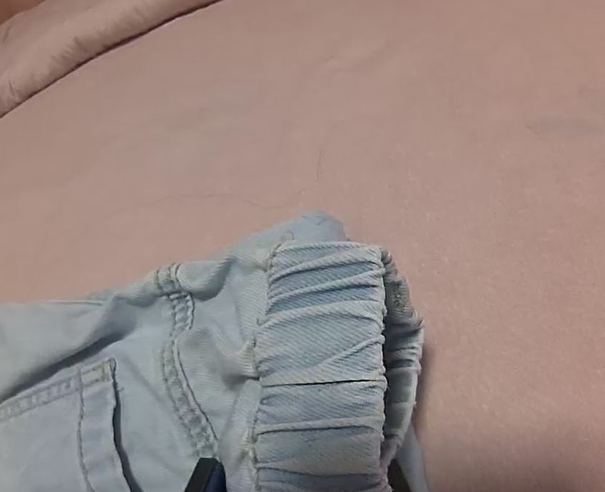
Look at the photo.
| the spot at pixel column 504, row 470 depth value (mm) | 104 |
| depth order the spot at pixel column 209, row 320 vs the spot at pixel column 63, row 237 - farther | spot at pixel column 63, row 237 |
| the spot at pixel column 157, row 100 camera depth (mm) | 361 |
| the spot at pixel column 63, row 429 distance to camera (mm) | 153 |
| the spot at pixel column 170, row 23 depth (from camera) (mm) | 559 |
